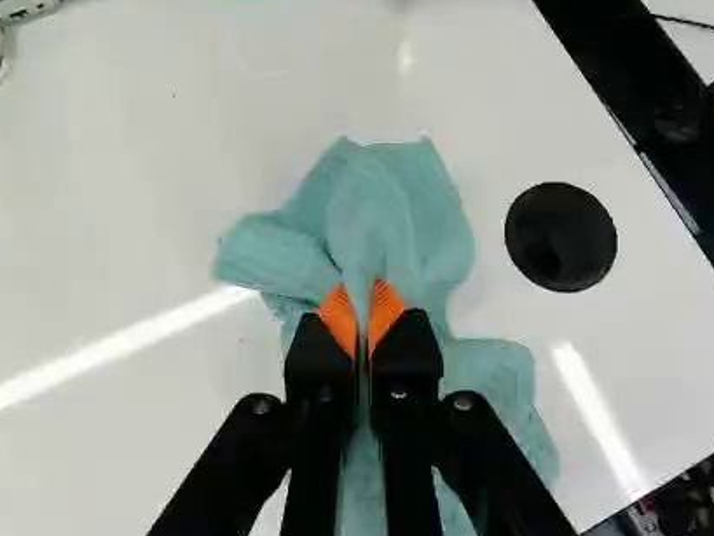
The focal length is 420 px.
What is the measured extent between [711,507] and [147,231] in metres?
1.11

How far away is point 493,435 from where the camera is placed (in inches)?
4.65

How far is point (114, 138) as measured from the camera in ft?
1.14

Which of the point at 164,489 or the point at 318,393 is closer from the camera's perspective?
the point at 318,393

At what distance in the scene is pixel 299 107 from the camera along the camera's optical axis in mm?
349

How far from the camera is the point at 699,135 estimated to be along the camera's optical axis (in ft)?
1.17

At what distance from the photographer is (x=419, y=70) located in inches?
13.89

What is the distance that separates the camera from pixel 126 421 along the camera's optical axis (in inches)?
12.36

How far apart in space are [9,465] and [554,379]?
0.39 m

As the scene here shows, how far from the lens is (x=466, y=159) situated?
1.120 feet

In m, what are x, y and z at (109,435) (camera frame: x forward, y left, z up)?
(0.313, 0.176, -0.118)

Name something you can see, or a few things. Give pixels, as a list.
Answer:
- green towel (390, 210)

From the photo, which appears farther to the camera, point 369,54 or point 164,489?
point 369,54

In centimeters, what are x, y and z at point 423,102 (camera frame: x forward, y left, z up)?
(34.9, -5.7, 14.4)

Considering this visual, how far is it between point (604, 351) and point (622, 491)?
0.10 metres

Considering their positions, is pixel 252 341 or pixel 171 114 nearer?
pixel 252 341

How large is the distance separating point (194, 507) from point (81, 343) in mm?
276

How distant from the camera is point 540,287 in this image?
326mm
